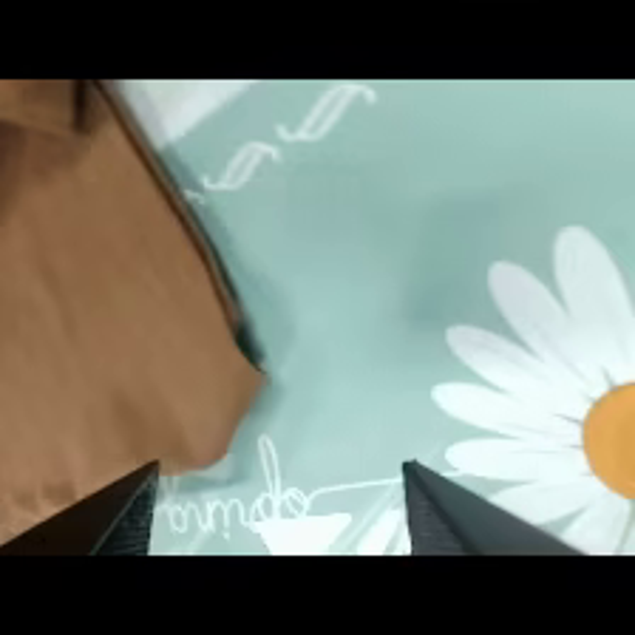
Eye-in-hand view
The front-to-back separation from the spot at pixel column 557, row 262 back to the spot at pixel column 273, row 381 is 3 inches.
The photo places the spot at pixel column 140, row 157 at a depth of 9 inches.
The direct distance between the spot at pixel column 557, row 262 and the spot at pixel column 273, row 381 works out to 4 inches.
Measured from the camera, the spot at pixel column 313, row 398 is 9 inches away.
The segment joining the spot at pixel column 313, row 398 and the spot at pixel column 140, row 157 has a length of 4 inches.
